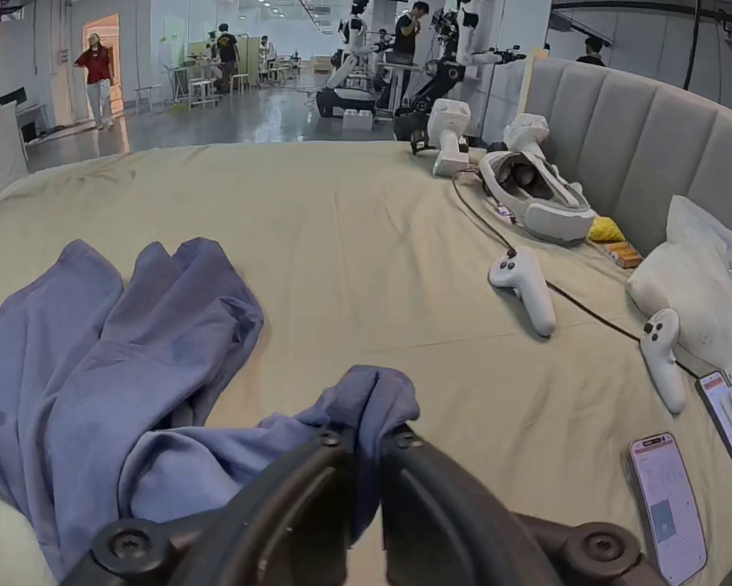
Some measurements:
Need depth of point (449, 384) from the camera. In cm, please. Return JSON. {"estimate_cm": 27.6}
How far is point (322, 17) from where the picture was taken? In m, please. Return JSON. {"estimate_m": 4.590}
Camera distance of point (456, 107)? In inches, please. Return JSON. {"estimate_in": 26.1}
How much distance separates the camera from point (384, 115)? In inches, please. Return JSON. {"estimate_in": 131.6}
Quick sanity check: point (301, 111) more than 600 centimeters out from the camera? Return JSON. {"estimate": false}
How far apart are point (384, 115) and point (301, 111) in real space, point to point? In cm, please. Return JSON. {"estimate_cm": 118.2}
